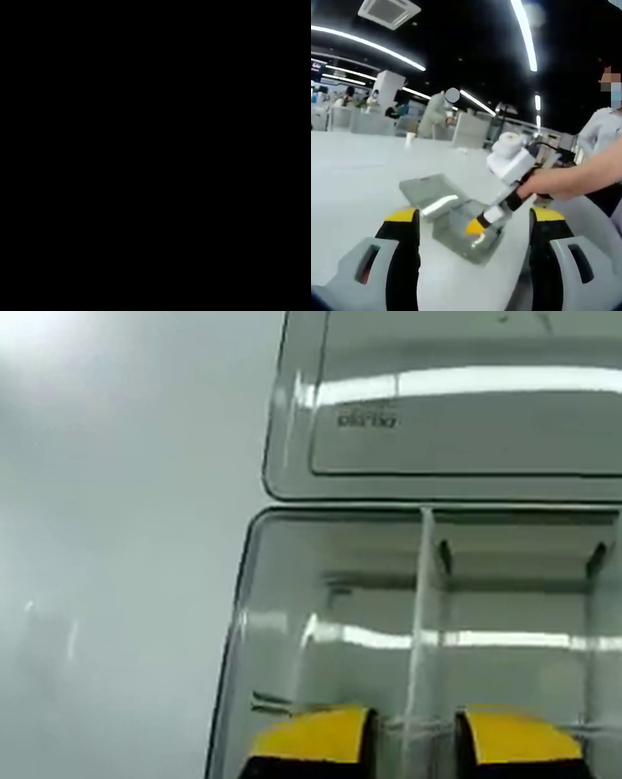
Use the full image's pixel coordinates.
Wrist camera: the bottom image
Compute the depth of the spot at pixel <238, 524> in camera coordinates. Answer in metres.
0.208
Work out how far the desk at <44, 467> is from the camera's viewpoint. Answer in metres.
0.283
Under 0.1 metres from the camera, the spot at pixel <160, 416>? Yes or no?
no
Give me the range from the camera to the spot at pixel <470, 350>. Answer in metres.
0.143
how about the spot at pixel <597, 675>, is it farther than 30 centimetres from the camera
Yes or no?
no
